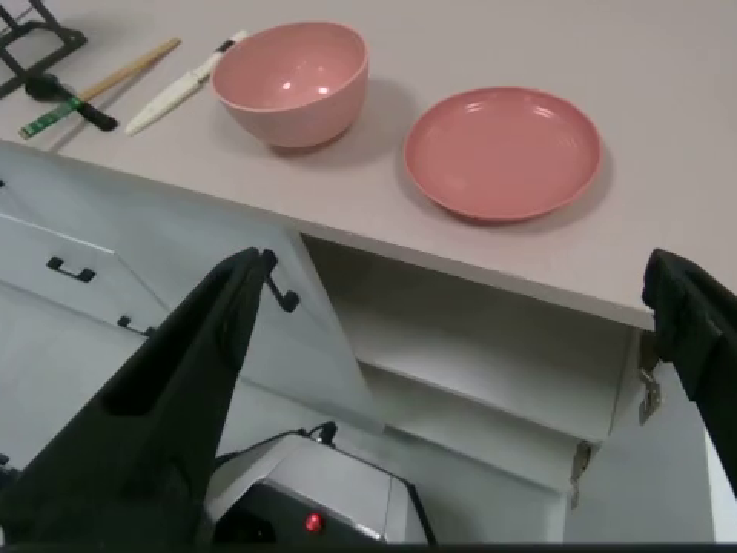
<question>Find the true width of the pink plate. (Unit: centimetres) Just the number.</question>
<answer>16.7</answer>
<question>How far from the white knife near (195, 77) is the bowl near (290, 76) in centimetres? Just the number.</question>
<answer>13.6</answer>
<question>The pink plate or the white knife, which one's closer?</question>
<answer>pink plate</answer>
